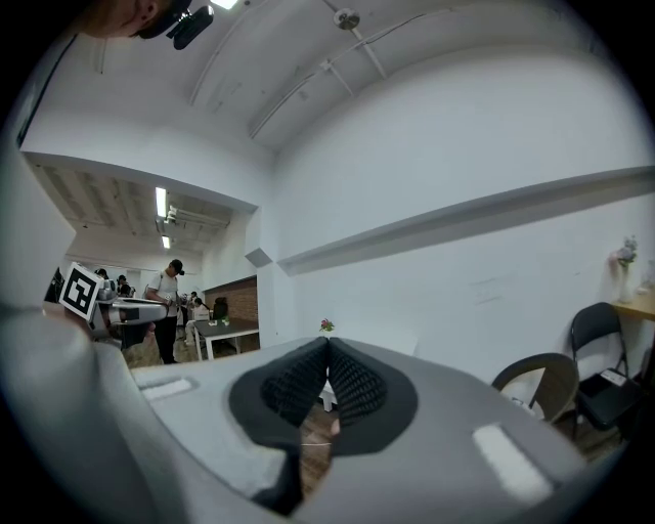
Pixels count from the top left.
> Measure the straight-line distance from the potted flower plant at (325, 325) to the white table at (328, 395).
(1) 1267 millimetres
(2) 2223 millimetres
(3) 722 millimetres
3
